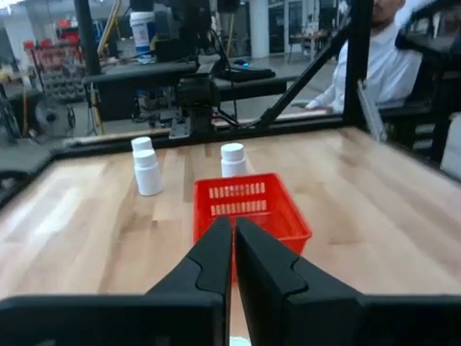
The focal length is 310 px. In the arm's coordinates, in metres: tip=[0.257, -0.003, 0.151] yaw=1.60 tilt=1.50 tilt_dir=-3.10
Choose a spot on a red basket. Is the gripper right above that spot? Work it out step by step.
Red basket: pixel (252, 196)
Where the gripper would land: below the image
Gap right in the image ≈ 0.035 m
Gap up in the image ≈ 0.278 m
Image right, in the arm's axes = (cos(yaw), sin(yaw)) = (cos(1.60), sin(1.60)) = (-0.029, 1.000)
Image up, in the arm's axes = (-sin(yaw), cos(yaw)) = (-1.000, -0.029)
Move = gap right × image right + gap up × image up = 0.035 × (-0.029, 1.000) + 0.278 × (-1.000, -0.029) = (-0.279, 0.027) m
Target = tip + move = (0.257, -0.003) + (-0.279, 0.027) = (-0.022, 0.024) m
Distance to move = √((-0.279)² + 0.027²) = 0.280 m
Lined up (within 0.02 m)? 0.280 ≥ 0.02, so no
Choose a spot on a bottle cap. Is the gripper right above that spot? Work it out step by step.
Bottle cap: pixel (232, 150)
Where the gripper would land: below the image
Gap right in the image ≈ 0.020 m
Gap up in the image ≈ 0.363 m
Image right, in the arm's axes = (cos(yaw), sin(yaw)) = (cos(1.60), sin(1.60)) = (-0.029, 1.000)
Image up, in the arm's axes = (-sin(yaw), cos(yaw)) = (-1.000, -0.029)
Move = gap right × image right + gap up × image up = 0.020 × (-0.029, 1.000) + 0.363 × (-1.000, -0.029) = (-0.364, 0.009) m
Target = tip + move = (0.257, -0.003) + (-0.364, 0.009) = (-0.107, 0.006) m
Distance to move = √((-0.364)² + 0.009²) = 0.364 m
Lined up (within 0.02 m)? 0.364 ≥ 0.02, so no
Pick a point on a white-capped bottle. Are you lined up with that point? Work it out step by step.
White-capped bottle: pixel (145, 158)
Where the gripper would land: below the image
Gap right in the image ≈ -0.122 m
Gap up in the image ≈ 0.385 m
Image right, in the arm's axes = (cos(yaw), sin(yaw)) = (cos(1.60), sin(1.60)) = (-0.029, 1.000)
Image up, in the arm's axes = (-sin(yaw), cos(yaw)) = (-1.000, -0.029)
Move = gap right × image right + gap up × image up = -0.122 × (-0.029, 1.000) + 0.385 × (-1.000, -0.029) = (-0.381, -0.133) m
Target = tip + move = (0.257, -0.003) + (-0.381, -0.133) = (-0.124, -0.136) m
Distance to move = √((-0.381)² + (-0.133)²) = 0.404 m
Lined up (within 0.02 m)? 0.404 ≥ 0.02, so no
